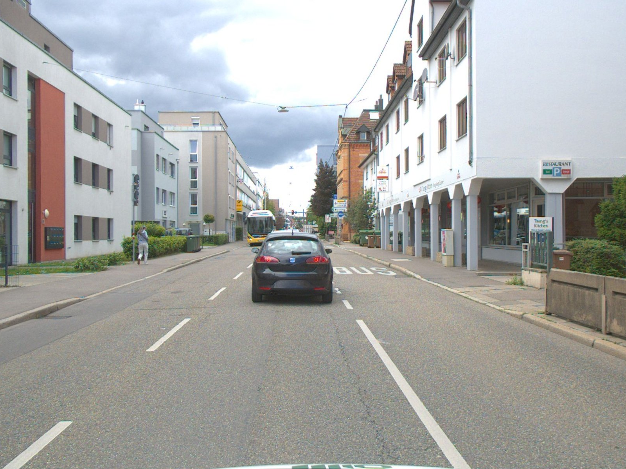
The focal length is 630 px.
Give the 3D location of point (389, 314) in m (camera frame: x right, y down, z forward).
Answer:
(1.40, 1.40, 11.58)

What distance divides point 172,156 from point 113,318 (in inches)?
2042

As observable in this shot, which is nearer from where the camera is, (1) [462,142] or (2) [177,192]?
(1) [462,142]

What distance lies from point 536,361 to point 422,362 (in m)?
1.39

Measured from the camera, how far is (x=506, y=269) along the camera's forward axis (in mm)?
22193

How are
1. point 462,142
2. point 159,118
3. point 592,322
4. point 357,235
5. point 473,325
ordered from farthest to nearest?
point 159,118 → point 357,235 → point 462,142 → point 473,325 → point 592,322

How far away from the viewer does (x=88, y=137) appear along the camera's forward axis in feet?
118

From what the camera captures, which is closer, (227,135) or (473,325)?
(473,325)

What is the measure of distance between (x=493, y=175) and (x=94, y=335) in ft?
51.3

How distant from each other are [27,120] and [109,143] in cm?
1337

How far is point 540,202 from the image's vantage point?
23.7 metres

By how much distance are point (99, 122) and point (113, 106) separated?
332 centimetres

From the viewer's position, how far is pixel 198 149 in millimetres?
69362

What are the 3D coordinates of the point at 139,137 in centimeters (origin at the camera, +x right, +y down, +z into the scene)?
(-1450, -774, 5266)

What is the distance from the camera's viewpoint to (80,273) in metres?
21.7

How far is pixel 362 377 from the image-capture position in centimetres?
672

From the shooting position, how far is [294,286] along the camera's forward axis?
41.2 feet

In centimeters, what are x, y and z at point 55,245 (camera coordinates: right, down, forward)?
(-1266, 53, 3101)

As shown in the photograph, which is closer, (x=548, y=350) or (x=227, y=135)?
(x=548, y=350)

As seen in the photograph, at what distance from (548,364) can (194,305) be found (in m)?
7.68

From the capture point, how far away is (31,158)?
32.6 meters

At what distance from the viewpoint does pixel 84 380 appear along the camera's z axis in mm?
6647

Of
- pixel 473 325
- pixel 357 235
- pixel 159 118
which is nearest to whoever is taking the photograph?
pixel 473 325
